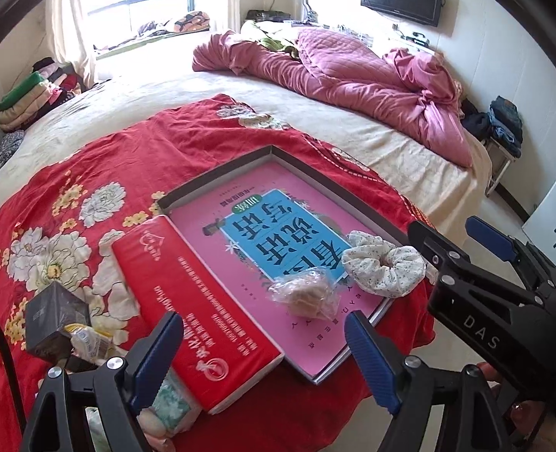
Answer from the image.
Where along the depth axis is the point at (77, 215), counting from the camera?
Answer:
32.6 cm
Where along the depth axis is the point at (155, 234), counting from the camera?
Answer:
20.3 cm
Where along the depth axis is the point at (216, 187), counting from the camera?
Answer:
36.4 cm
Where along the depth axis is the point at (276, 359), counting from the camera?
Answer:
14.8 cm
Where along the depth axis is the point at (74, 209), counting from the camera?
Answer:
33.4 cm
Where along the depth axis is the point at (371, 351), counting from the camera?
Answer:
8.1 cm
